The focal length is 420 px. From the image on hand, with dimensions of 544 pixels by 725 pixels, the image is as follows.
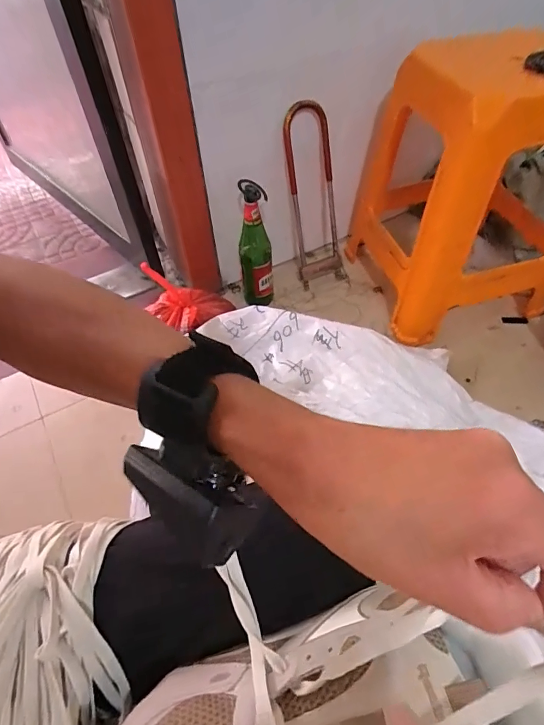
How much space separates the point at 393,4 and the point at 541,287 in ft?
2.039

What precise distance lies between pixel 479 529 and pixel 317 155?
1.099 metres

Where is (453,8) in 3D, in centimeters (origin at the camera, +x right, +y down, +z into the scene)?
(38.4, -74.7, 89.0)

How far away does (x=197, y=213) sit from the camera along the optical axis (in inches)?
41.41

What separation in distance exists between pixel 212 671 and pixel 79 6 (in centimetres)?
68.3

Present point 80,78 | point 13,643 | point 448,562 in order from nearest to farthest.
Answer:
point 448,562 → point 13,643 → point 80,78

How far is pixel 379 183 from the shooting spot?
3.266ft

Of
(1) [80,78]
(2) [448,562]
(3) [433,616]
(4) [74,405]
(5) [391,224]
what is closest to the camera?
(2) [448,562]

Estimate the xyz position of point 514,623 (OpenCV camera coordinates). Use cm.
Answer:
(8.3, 8.9, 14.4)

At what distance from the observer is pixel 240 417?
0.521 feet

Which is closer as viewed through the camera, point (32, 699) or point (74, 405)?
point (32, 699)

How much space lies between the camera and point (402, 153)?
3.689ft

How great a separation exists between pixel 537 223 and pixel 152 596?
4.032 feet

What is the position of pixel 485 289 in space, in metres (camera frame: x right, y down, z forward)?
(0.433, -0.149, 0.855)

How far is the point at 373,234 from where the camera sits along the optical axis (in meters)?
1.067

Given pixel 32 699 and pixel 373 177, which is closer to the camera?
pixel 32 699

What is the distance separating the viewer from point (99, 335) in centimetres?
19.0

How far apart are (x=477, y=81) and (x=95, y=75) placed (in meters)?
0.848

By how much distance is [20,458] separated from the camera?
30.81 inches

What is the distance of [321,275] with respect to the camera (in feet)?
3.435

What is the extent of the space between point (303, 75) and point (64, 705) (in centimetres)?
85.7

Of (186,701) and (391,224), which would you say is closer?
(186,701)

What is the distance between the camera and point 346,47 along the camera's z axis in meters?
0.722
